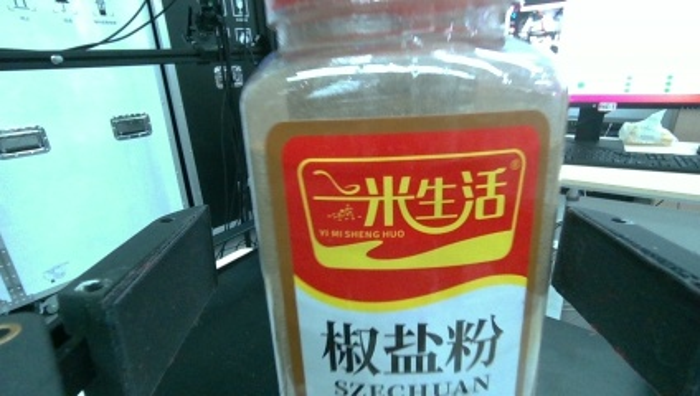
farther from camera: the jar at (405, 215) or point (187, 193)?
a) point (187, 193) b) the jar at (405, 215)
a
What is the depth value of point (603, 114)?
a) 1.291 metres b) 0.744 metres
a
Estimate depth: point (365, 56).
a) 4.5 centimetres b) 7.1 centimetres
b
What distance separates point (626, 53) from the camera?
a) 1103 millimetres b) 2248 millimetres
a
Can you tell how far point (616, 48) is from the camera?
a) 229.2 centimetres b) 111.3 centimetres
b
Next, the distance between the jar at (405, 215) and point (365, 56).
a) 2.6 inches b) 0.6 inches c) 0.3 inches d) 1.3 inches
d
